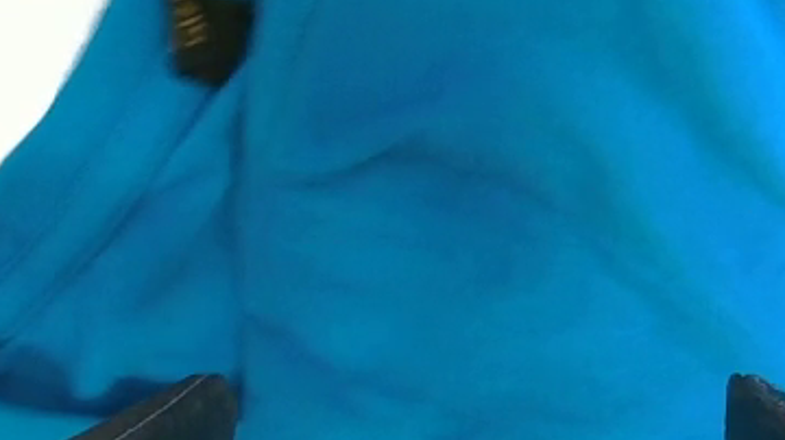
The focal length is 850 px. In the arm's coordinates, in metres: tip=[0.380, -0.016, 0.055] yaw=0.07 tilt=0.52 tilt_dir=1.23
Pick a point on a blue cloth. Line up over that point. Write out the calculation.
Blue cloth: pixel (574, 144)
Where the gripper would land: (438, 293)
Error right in the image ≈ 0.028 m
Error up in the image ≈ 0.032 m
Image right, in the arm's axes = (cos(yaw), sin(yaw)) = (cos(0.07), sin(0.07)) = (0.998, 0.070)
Image up, in the arm's axes = (-sin(yaw), cos(yaw)) = (-0.070, 0.998)
Move = error right * image right + error up * image up = 0.028 * (0.998, 0.070) + 0.032 * (-0.070, 0.998) = (0.026, 0.034) m
New position = tip + move = (0.380, -0.016) + (0.026, 0.034) = (0.406, 0.018) m
Length of the move = sqrt(0.026^2 + 0.034^2) = 0.043 m
Already lined up (within 0.02 m)? 0.043 >= 0.02, so no
